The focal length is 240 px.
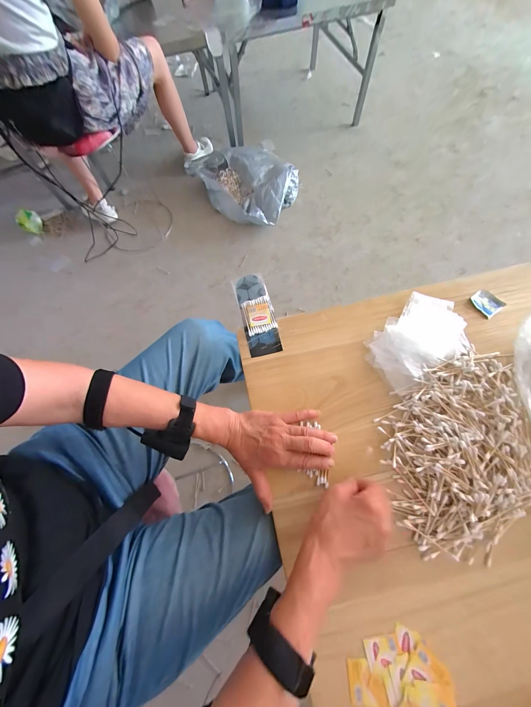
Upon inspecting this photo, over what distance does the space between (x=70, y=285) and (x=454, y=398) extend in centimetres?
152.4

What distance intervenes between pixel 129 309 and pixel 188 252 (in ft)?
1.35

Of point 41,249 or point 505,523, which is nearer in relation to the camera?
point 505,523

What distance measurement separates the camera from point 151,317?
1088 mm

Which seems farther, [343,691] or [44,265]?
[44,265]

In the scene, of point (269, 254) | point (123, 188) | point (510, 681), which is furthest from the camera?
point (123, 188)

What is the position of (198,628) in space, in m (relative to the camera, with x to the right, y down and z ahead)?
(-0.085, 0.348, 0.301)

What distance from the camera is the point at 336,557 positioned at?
25.9cm

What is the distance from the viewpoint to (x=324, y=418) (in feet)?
1.29

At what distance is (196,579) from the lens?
0.31m

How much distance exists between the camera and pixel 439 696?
0.887 ft

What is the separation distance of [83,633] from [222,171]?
1.57m

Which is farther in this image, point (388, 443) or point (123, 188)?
point (123, 188)

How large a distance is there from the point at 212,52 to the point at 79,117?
0.73 meters

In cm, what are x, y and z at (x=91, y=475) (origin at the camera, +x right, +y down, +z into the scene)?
(-23.8, 16.7, 32.7)

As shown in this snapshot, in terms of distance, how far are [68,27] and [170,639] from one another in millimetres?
1946

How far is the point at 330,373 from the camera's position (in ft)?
1.39

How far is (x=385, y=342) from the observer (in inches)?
16.64

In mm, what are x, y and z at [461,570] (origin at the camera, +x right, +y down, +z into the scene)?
(258, 286, 314)

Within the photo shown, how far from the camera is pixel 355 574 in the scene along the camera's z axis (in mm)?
322

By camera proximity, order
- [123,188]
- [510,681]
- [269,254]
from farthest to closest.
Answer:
[123,188]
[269,254]
[510,681]

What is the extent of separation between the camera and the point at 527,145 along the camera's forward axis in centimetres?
123.8

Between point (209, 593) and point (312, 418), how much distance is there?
0.26 meters
